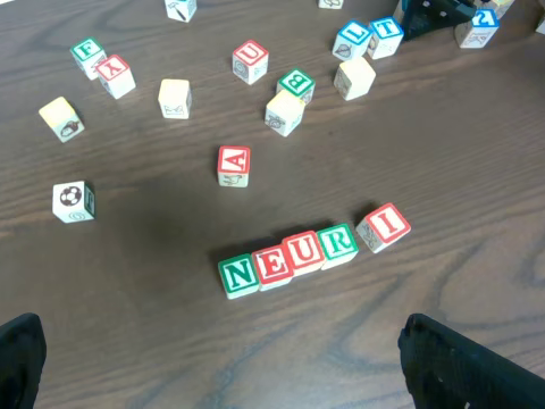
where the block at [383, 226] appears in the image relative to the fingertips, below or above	above
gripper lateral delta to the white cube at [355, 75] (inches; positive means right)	5.8
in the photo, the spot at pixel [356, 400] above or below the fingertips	below
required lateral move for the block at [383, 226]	right
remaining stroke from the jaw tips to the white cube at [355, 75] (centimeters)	34.1
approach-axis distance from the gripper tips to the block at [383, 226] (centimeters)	21.3
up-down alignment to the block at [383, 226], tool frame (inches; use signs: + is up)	-3.5
